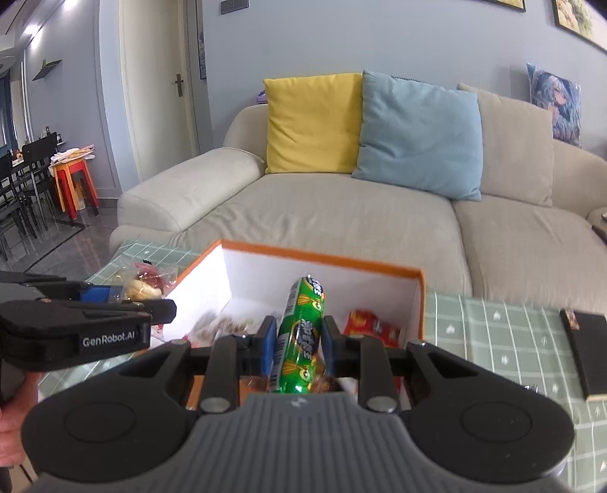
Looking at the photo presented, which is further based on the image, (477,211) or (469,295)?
(477,211)

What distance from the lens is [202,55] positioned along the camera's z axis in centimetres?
210.3

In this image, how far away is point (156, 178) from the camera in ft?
2.811

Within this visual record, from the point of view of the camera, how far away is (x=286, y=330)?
0.130 meters

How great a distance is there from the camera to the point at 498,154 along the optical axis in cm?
75.1

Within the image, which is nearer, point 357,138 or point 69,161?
point 357,138

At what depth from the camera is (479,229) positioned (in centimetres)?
62.0

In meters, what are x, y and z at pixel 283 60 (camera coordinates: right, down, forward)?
(-0.081, -0.950, 1.141)

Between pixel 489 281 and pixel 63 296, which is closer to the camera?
pixel 63 296

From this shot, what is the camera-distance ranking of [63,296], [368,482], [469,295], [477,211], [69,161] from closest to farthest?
[368,482] < [63,296] < [469,295] < [477,211] < [69,161]

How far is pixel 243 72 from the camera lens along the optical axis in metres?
1.230

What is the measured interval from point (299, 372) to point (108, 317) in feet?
0.309

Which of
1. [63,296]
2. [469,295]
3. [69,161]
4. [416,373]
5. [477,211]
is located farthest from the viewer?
[69,161]

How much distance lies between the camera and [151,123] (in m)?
2.063

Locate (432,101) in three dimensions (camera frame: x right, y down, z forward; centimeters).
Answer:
(43.9, -51.2, 76.6)

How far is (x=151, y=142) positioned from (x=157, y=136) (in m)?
0.093

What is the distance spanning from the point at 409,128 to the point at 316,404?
93.2 centimetres

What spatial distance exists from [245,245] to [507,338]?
434 mm

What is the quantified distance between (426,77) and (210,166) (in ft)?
3.265

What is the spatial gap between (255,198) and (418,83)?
0.696 metres

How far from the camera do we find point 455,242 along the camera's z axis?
0.602 meters

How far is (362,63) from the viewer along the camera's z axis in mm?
1042

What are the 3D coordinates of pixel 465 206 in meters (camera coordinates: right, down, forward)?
(0.490, -0.147, 0.732)
